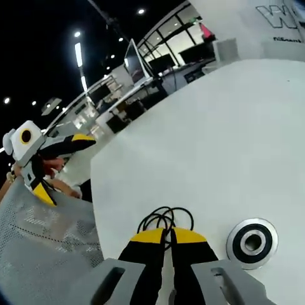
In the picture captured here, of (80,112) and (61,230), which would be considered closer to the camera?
(61,230)

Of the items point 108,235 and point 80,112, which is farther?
point 80,112

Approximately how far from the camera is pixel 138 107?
362.7 centimetres

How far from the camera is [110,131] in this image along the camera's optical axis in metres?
3.86

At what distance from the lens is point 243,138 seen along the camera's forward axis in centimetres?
16.1

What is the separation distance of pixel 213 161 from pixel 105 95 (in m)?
3.79

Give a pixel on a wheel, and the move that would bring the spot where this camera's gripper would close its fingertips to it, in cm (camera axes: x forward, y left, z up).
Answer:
(252, 241), offset (-6.0, -5.2, 0.7)

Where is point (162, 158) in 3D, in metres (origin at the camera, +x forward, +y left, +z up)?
(0.235, -0.017, -0.011)

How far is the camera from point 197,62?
5.785ft

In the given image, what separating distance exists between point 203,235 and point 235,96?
0.33m

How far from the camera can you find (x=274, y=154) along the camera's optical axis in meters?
0.11

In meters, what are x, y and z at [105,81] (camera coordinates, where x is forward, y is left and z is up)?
(4.502, 1.877, 2.760)

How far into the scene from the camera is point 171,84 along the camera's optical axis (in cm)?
196.9

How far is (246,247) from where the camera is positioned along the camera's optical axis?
0.06 metres

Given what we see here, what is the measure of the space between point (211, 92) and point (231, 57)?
144.5 centimetres

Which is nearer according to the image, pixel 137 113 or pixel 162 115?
pixel 162 115

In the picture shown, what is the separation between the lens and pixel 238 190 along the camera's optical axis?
0.377 feet

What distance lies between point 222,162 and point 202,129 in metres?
0.10
